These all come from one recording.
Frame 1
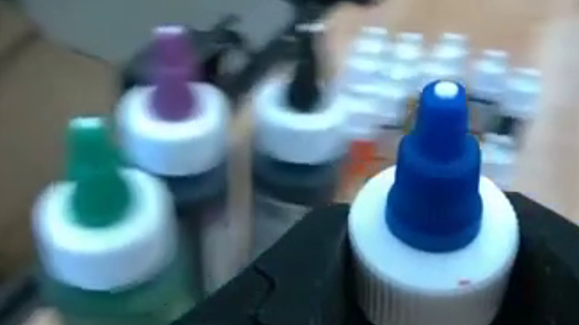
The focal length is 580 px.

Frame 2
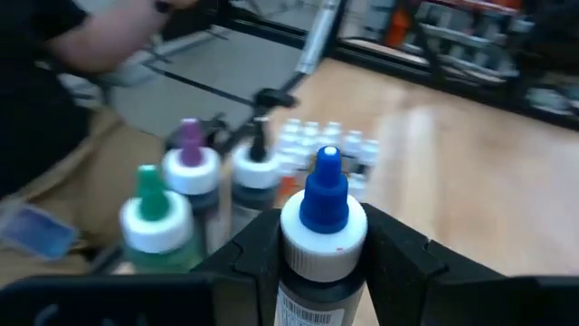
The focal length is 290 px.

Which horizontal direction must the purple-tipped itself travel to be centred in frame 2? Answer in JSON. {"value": "right"}
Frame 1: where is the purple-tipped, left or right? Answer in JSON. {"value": "left"}
